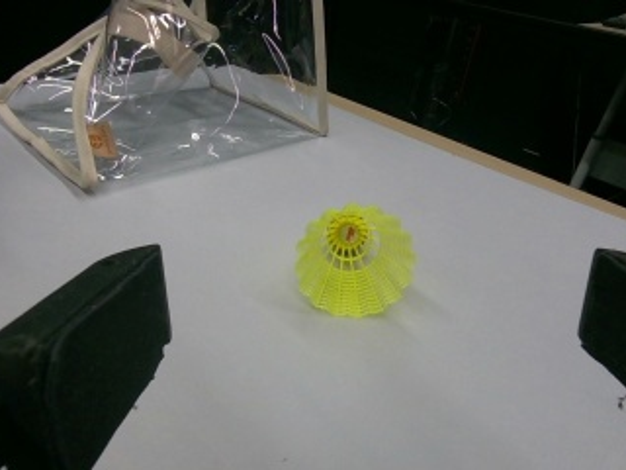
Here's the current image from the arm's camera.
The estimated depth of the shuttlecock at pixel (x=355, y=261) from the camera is 27.0cm.
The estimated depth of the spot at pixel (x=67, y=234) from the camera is 28.0cm.
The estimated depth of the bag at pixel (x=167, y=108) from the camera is 47.1cm.
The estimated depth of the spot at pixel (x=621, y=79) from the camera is 132.9cm.
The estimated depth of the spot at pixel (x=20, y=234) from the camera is 27.6cm.
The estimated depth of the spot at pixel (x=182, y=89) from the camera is 53.3cm.
